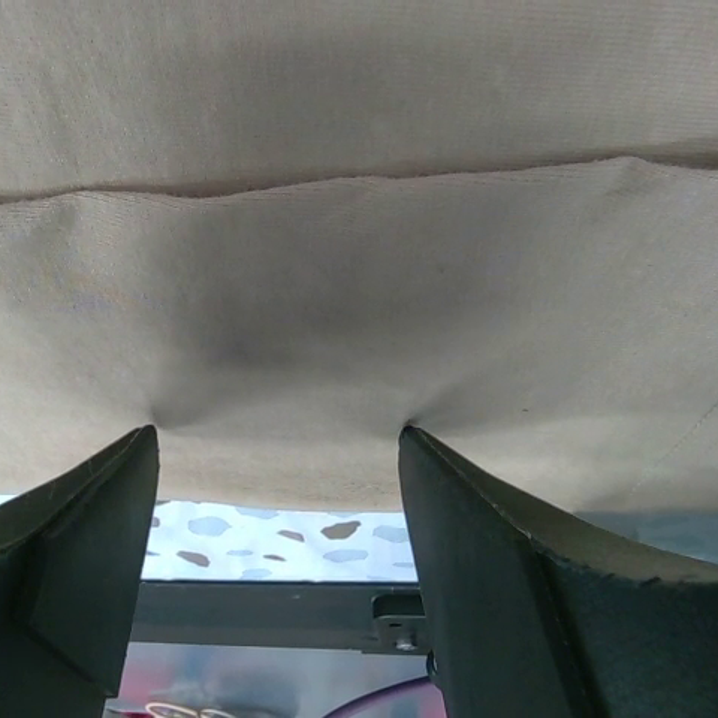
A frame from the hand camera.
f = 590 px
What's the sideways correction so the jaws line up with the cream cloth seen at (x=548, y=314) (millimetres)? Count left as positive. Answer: -52
